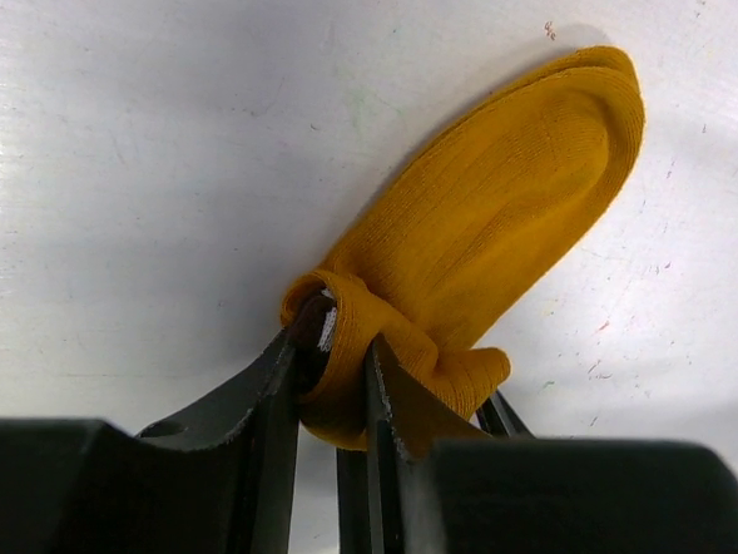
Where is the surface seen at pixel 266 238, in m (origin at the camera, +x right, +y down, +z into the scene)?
(-0.029, -0.011, 0.137)

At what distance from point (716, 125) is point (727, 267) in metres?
0.099

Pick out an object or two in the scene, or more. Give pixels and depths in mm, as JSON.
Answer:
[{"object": "mustard-orange sock", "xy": [508, 191], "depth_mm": 159}]

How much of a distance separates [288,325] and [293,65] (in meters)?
0.069

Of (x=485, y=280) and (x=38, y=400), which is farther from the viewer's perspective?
(x=485, y=280)

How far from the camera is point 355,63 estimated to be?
0.124 m

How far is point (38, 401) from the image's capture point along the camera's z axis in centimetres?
13.1

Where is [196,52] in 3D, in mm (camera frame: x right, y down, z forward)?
(-38, -50, 107)

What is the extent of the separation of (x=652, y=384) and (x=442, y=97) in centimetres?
24.5

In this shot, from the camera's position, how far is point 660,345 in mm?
275

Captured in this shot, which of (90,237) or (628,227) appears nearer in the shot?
(90,237)

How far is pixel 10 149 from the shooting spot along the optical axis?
0.100m

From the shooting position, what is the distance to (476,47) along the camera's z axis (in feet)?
0.446

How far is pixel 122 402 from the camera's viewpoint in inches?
5.61

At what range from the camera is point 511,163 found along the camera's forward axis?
0.154 metres

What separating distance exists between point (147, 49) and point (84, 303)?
6.5 centimetres

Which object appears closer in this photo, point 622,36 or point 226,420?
point 226,420

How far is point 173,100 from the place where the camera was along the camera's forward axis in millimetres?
110
